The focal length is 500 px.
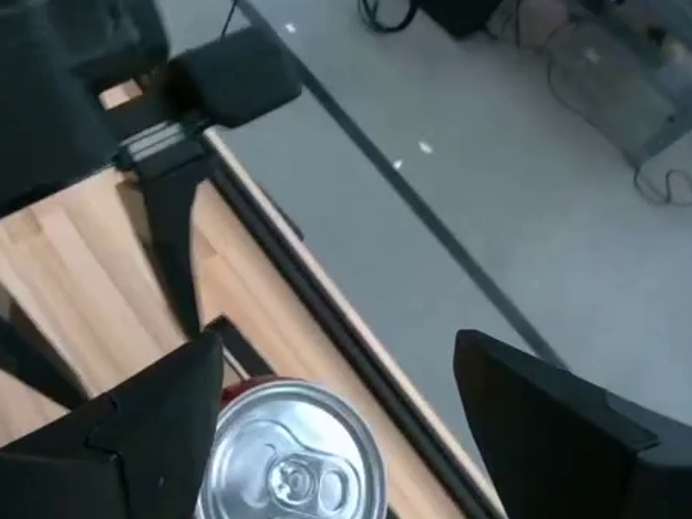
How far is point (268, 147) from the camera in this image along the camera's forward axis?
163.7 centimetres

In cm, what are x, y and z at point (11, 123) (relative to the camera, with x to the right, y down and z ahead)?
(-6.3, -2.6, 8.8)

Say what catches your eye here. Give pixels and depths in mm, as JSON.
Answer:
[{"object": "red can", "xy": [290, 472], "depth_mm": 130}]

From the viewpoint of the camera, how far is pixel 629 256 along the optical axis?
6.828 ft

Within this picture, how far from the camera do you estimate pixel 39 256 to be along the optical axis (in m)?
0.386

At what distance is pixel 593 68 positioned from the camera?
268.7 centimetres

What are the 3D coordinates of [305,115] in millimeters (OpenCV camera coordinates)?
(-150, -515, 1776)

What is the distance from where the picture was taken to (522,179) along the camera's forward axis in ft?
6.741

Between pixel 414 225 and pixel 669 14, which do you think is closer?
pixel 414 225

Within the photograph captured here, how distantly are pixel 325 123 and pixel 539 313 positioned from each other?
0.995 m

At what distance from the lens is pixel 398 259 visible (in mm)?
1629

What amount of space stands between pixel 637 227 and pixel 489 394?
7.941 ft

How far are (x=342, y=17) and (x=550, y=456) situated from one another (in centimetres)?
232.0

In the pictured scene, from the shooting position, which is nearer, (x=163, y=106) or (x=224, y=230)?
(x=163, y=106)

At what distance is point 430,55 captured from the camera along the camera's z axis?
222.7cm

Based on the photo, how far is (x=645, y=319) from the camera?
193.9 centimetres

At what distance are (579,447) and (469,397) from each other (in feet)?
0.106

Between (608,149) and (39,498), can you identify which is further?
(608,149)
